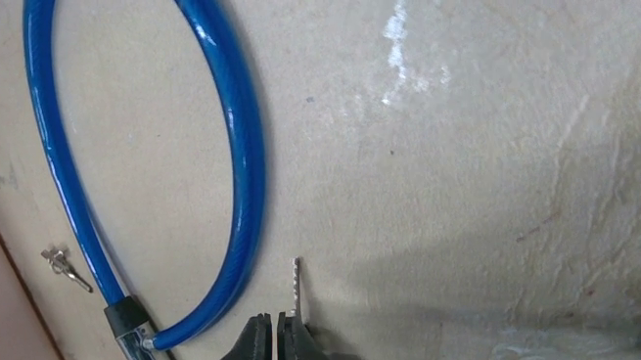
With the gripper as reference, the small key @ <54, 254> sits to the left.
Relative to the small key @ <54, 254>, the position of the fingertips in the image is lower.
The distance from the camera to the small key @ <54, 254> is 35 cm.
